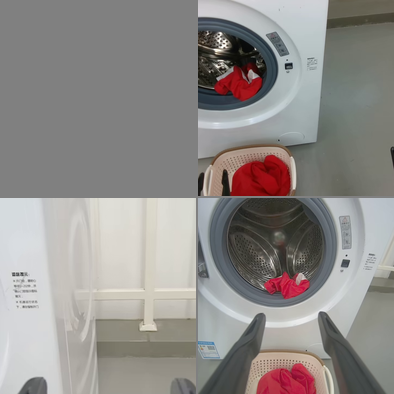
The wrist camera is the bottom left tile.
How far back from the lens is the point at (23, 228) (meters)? 0.371 m
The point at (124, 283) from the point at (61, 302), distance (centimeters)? 93.2 cm
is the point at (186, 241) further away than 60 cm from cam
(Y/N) Y
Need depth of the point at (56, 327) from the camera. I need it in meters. 0.403 m
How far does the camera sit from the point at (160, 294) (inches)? 51.2 in
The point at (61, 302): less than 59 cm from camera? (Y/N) Y
